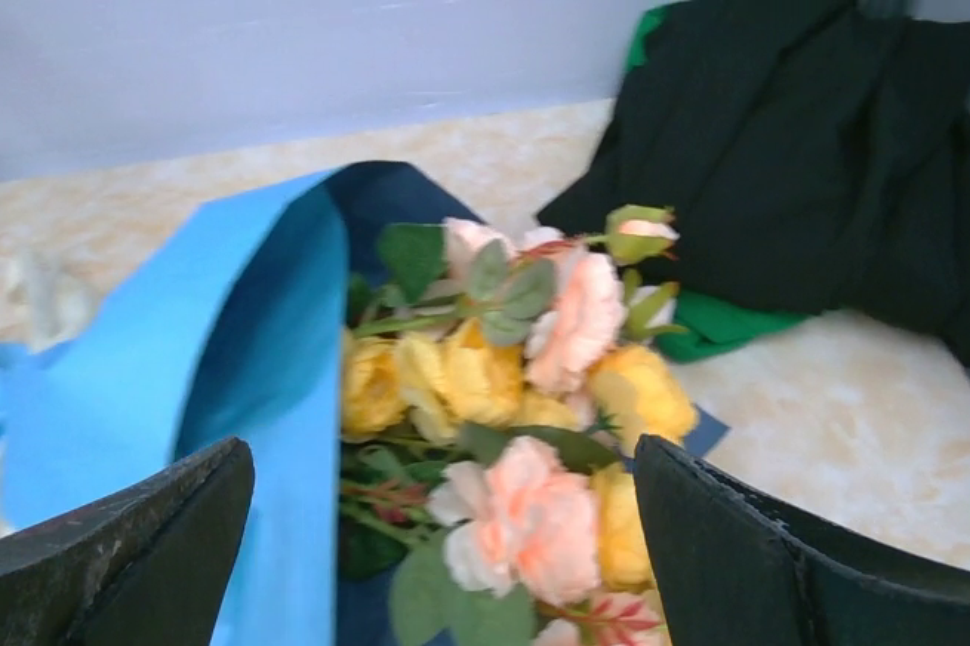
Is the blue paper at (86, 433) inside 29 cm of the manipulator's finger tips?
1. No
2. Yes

2

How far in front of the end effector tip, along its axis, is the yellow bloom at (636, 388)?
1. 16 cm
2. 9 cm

2

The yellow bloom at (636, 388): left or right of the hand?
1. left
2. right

2

